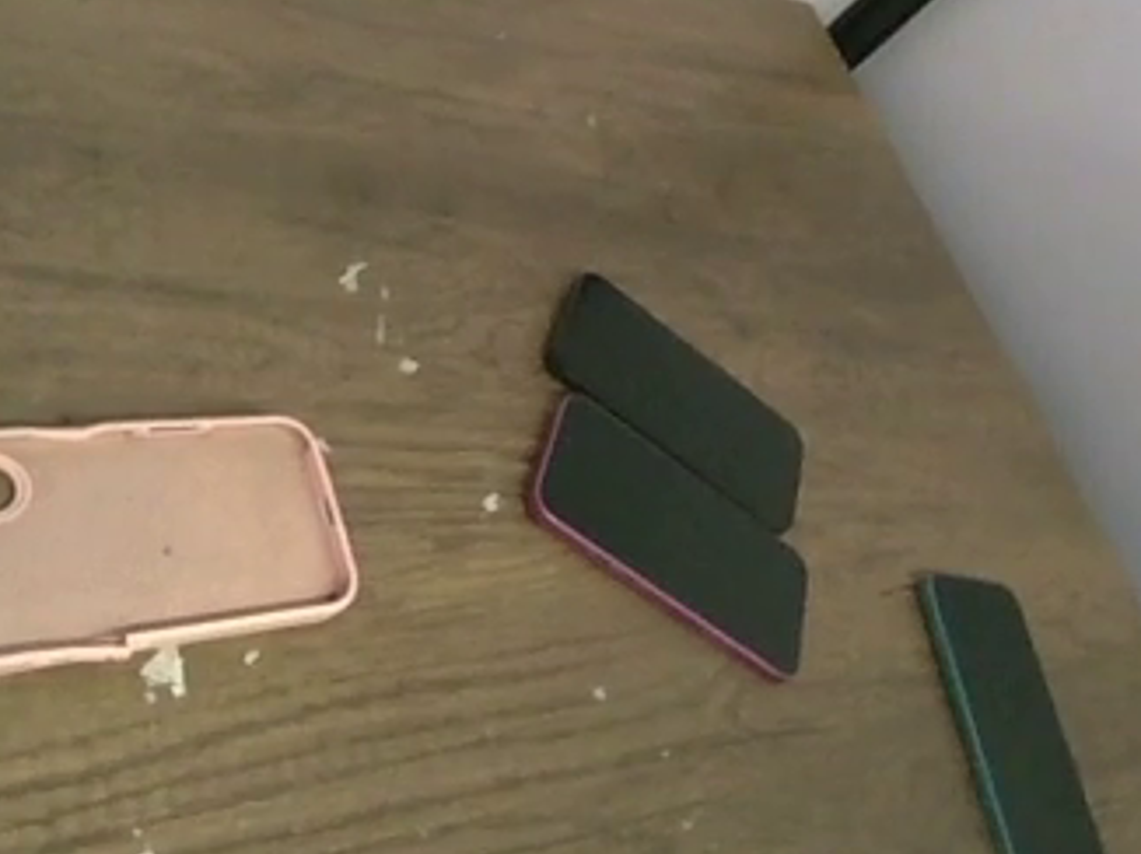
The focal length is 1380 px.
How much does the black phone at (610, 351) measure along its longest side (centimeters)? Return JSON.

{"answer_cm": 14.8}

What's the distance to the black phone at (610, 351) from the camera position (centimeters)? Return JSON.

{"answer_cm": 64.6}

Taking depth into account, what's the distance between the phone case at (96, 544) and the black phone at (610, 351) (centimeters)? Return JSON.

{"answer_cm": 27.3}

